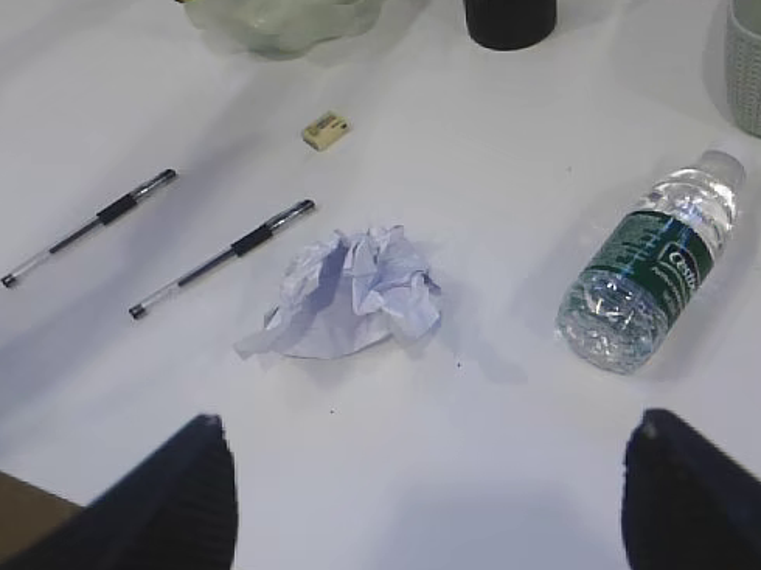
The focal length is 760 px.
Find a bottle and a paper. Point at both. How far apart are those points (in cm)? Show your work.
Bottle: at (626, 298), depth ≈ 41.9 cm
Paper: at (354, 291), depth ≈ 43.4 cm
Gap in the image plane ≈ 15.1 cm
Depth gap = 43.4 - 41.9 = 1.5 cm
Straight-line distance = √(gap in the image plane² + depth gap²) = √(15.1² + 1.5²) = 15.2 cm
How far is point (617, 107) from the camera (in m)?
0.60
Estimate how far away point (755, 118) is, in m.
0.54
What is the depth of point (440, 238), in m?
0.54
